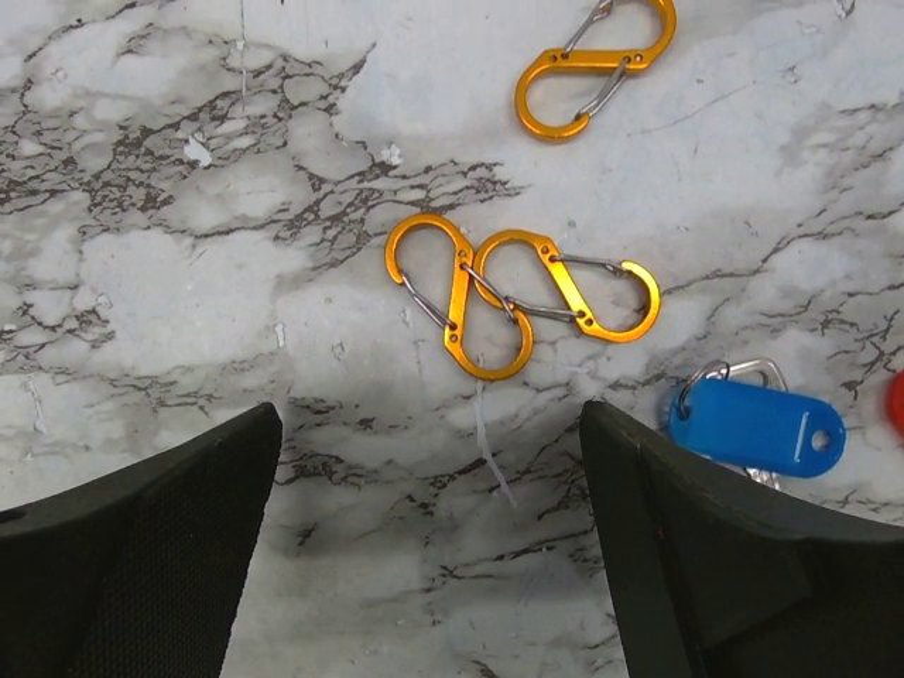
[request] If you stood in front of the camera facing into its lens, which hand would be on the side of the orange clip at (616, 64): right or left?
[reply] Left.
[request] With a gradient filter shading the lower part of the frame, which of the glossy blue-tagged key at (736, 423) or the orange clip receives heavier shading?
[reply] The glossy blue-tagged key.
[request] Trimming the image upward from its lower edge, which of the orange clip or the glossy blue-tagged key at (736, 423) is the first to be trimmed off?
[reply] The glossy blue-tagged key.
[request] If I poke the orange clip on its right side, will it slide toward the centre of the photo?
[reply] Yes.
